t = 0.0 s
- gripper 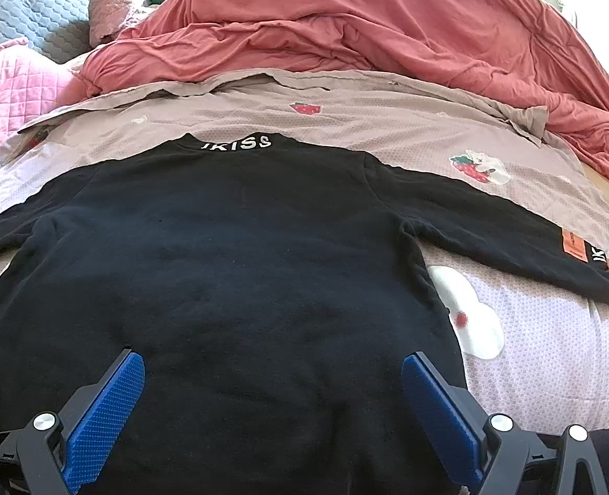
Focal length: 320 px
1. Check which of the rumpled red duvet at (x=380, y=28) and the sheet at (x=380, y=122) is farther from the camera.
rumpled red duvet
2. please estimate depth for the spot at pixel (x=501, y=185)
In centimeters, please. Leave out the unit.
37.7
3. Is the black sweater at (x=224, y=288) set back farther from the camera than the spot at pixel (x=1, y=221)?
no
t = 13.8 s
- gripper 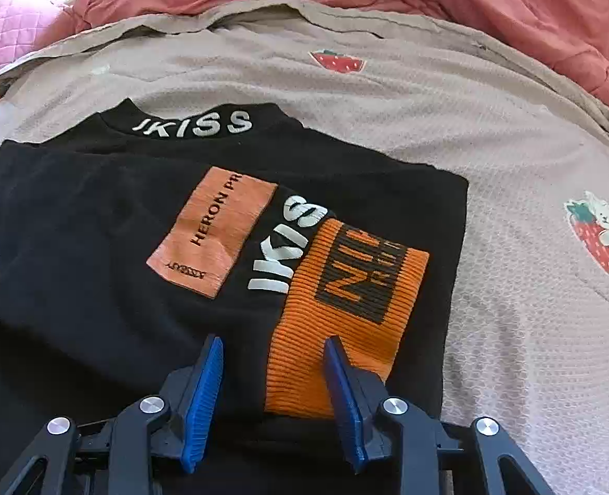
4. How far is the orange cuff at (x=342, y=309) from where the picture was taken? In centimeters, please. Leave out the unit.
12.6
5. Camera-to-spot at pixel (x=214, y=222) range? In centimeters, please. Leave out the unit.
15.4
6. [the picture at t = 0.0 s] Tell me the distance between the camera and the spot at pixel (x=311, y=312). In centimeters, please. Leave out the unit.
22.4
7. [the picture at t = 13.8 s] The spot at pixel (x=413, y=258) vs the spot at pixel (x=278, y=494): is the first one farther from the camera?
yes
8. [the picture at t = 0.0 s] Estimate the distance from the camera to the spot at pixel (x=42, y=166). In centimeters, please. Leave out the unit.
41.4
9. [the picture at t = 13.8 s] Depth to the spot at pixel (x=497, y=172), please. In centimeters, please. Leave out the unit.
20.9
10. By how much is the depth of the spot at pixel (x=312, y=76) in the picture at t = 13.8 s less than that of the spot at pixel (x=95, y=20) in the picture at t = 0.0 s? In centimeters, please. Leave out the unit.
53.4
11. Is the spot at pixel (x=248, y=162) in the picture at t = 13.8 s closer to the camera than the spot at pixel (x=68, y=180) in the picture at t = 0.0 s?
yes
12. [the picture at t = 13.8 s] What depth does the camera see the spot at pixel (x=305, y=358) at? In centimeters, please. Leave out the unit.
11.3
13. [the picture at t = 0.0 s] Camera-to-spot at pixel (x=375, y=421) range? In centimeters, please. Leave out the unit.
16.5
